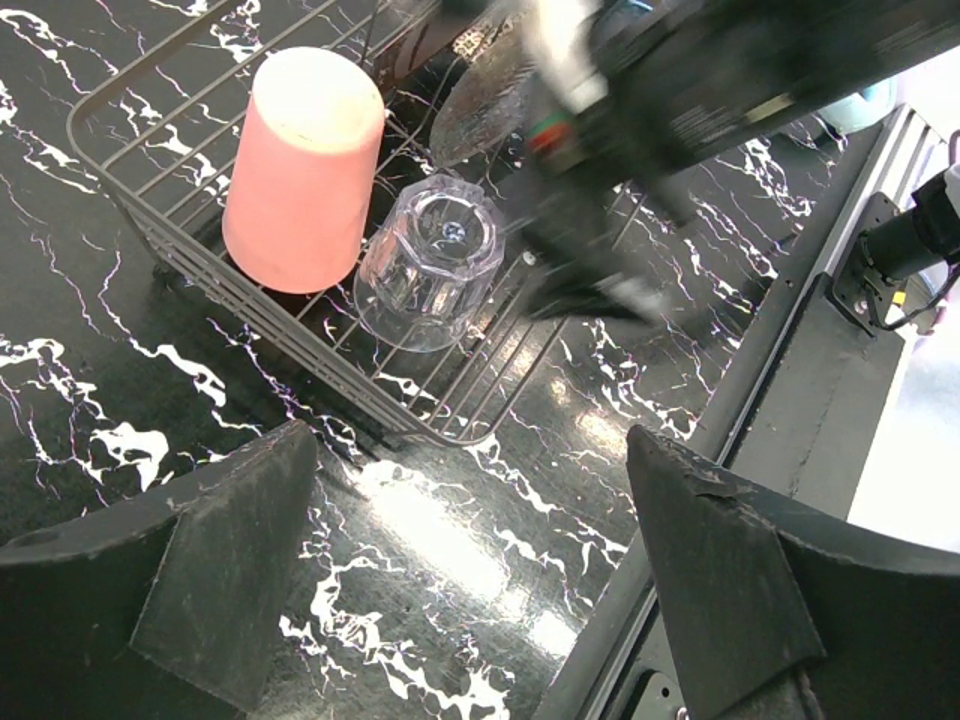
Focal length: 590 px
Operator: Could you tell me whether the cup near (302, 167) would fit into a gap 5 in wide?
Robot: yes
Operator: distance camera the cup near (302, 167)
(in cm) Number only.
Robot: 28.1
